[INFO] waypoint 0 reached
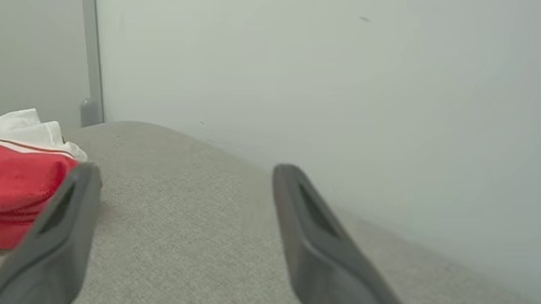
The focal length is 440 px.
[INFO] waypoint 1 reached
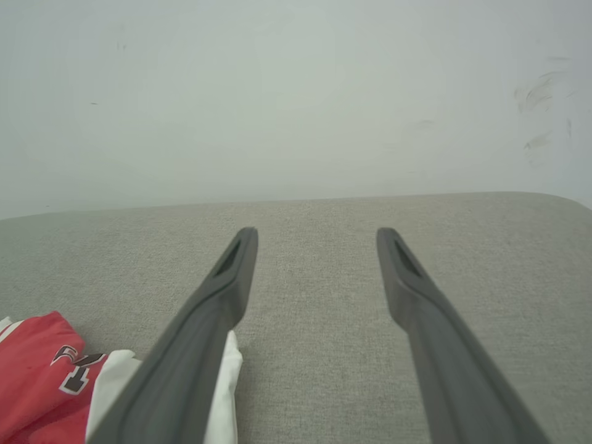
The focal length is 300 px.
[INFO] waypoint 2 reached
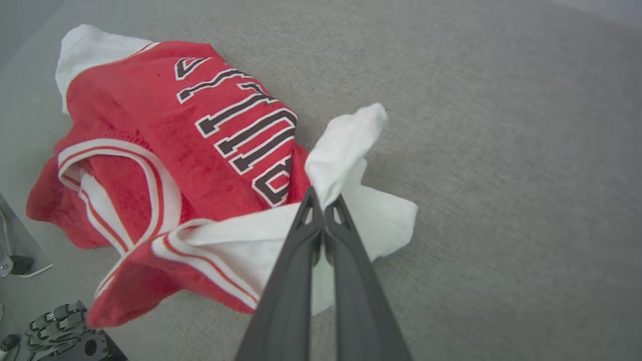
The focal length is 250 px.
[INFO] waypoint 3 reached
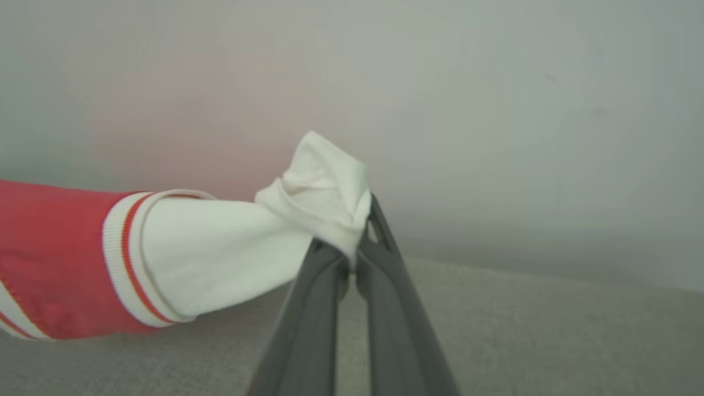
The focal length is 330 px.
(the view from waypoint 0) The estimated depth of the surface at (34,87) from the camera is 83.8 centimetres.
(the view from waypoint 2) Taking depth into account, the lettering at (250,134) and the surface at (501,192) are 17.5 centimetres apart.
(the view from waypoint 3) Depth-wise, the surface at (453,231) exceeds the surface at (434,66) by 13.1 centimetres.
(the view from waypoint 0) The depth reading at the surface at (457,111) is 52.2 centimetres.
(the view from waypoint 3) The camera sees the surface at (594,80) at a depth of 26.0 centimetres.
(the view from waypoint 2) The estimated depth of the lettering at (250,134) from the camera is 16.7 centimetres.
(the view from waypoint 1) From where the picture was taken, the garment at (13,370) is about 20.9 centimetres away.
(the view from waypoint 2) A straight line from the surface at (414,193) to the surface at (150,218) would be 18.0 centimetres long.
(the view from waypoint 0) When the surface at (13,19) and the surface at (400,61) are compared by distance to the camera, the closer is the surface at (400,61).
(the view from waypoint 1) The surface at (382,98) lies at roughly 52.7 centimetres from the camera.
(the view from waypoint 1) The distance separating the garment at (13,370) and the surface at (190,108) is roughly 49.7 centimetres.
